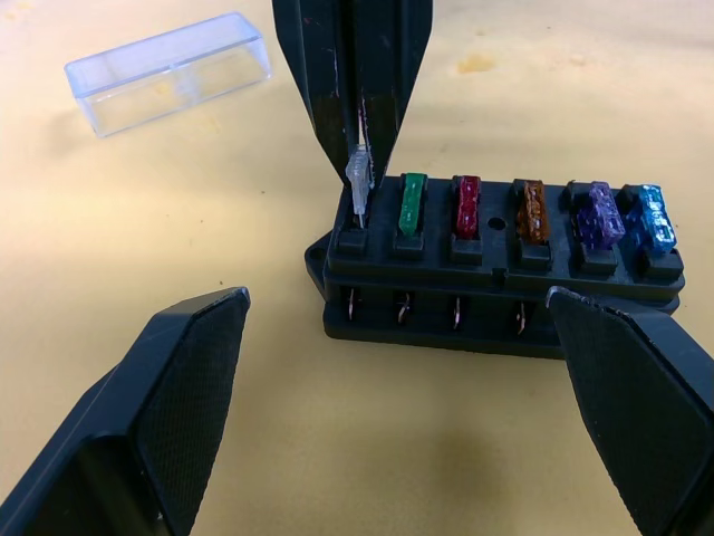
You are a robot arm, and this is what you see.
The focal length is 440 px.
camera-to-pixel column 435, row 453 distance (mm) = 109
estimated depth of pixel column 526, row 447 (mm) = 108
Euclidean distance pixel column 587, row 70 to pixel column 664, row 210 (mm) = 131
